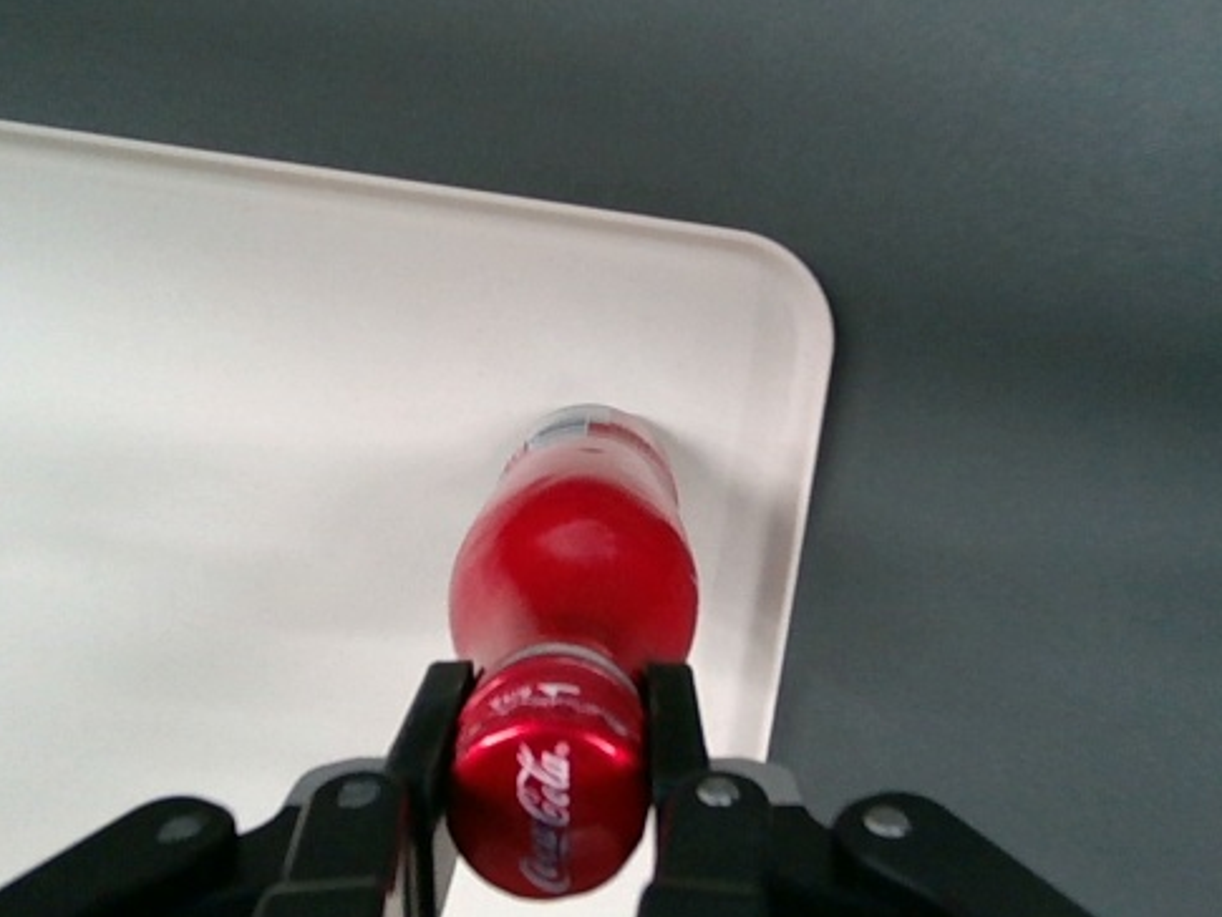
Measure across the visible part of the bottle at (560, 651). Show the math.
Physical span ≈ 3.9 cm
Opposite edges: (456, 651), (685, 653)
Span in the image = sqrt((685 - 456)^2 + (653 - 651)^2) = 229 px
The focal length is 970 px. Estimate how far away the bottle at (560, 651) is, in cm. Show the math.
Depth = focal length * physical span / span in the image = 970 * 3.9 / 229 = 16.5 cm
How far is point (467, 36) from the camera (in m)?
0.322
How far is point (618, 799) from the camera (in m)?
0.118
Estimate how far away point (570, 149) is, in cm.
32.1
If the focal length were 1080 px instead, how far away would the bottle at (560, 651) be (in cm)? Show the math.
Depth = focal length * physical span / span in the image = 1080 * 3.9 / 229 = 18.4 cm
